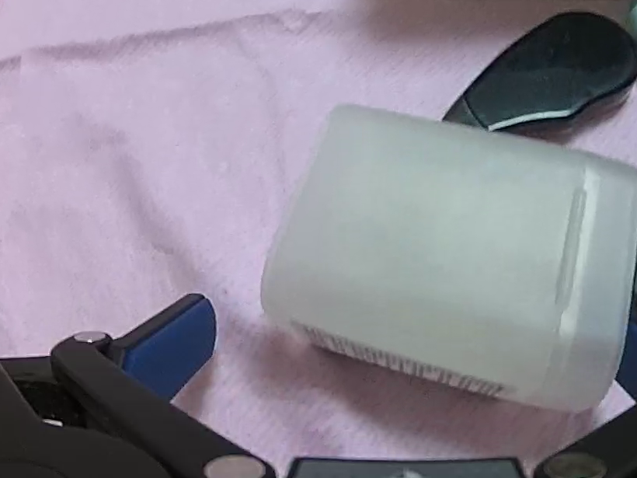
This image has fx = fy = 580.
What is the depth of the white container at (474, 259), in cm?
13.2
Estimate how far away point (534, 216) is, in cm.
12.8
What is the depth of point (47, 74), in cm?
20.5
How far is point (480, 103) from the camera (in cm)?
18.2
